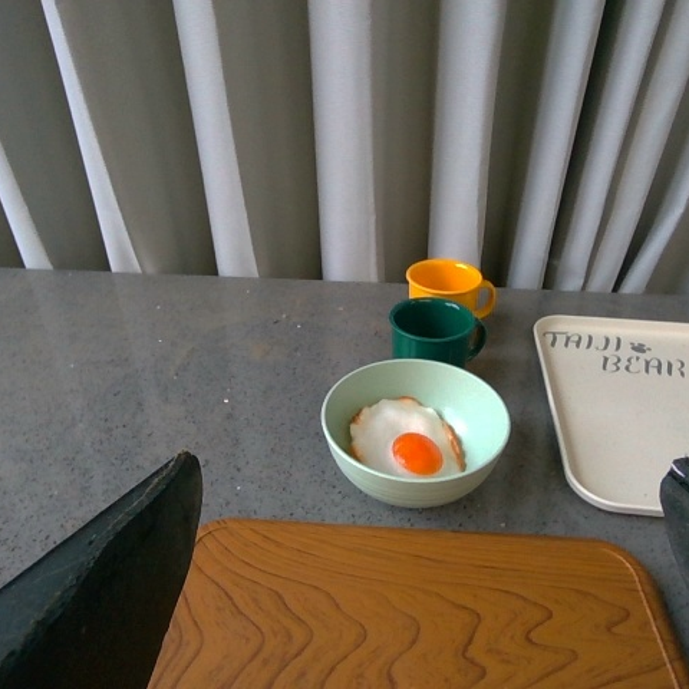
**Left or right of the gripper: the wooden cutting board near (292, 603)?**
left

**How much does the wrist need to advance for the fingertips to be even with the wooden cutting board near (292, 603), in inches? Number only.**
5.0

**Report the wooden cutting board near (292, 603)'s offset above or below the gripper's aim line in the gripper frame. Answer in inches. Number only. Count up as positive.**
-8.2

